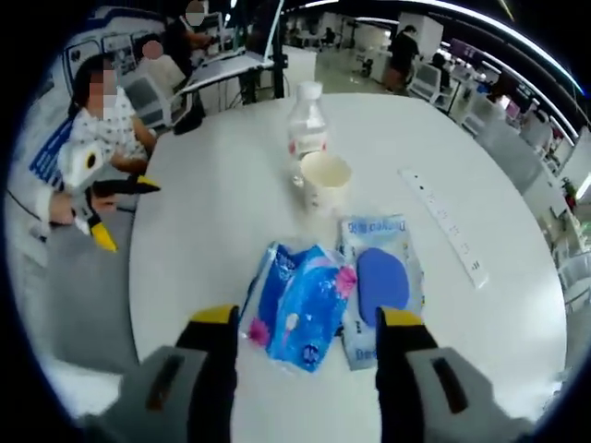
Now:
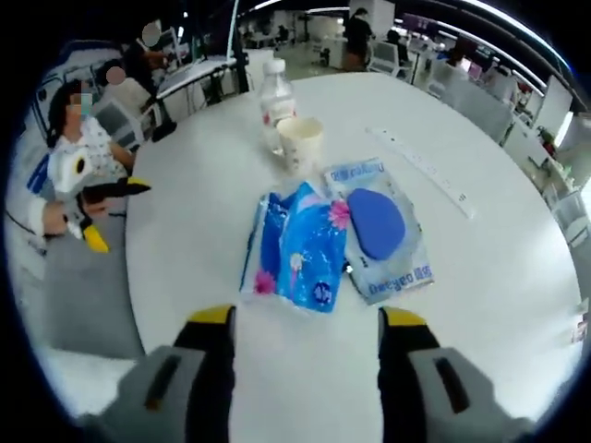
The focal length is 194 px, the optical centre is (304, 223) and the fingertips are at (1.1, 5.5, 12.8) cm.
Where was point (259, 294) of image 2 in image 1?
[252, 341]
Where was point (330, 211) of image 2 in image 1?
[337, 275]
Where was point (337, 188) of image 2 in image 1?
[351, 243]
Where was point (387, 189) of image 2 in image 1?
[402, 252]
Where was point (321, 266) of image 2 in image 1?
[315, 330]
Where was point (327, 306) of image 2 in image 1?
[312, 367]
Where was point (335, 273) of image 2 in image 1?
[326, 338]
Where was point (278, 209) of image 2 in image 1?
[285, 262]
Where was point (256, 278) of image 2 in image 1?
[251, 324]
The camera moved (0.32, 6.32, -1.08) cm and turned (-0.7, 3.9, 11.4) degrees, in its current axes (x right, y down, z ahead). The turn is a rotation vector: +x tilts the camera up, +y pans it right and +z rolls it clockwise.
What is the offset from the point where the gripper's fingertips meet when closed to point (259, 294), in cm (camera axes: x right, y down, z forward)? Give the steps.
Same point in image 1: (252, 341)
Lens distortion: too large to triangulate
Estimated depth: about 19.6 cm
Right of the camera: about -4.9 cm
Down from the camera: about 7.7 cm
From the fingertips = (right, down, depth) - fingertips = (-4.9, 7.7, 19.6) - (1.1, 5.5, 12.8) = (-6.0, 2.2, 6.8) cm
Would the fingertips close on that exact spot? no
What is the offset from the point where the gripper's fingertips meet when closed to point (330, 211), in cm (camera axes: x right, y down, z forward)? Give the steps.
Same point in image 1: (337, 275)
Lens distortion: small
With the camera's turn undone = (337, 275) rotated by (0.7, -3.9, -11.4) degrees = (333, 266)
Parallax in y = 266 - 211 = 55 px
Pixels from centre = 266 - 223 = 43 px
Depth = (focal length * move down - pixels from centre * move ahead) / parallax = (194 * 6.32 - 43 * (-1.08)) / 55 = (1226.08 - (-46.44)) / 55 = 1272.52 / 55 = 23.1 cm
Right of the camera = (x - centre x) * depth / focal length = (330 - 304) * 23.1 / 194 = 3.1 cm
Down from the camera = (y - centre y) * depth / focal length = (211 - 223) * 23.1 / 194 = -1.4 cm
From the fingertips = (right, down, depth) - fingertips = (3.1, -1.4, 23.1) - (1.1, 5.5, 12.8) = (2.0, -6.9, 10.3) cm
Would the fingertips close on that exact spot? no
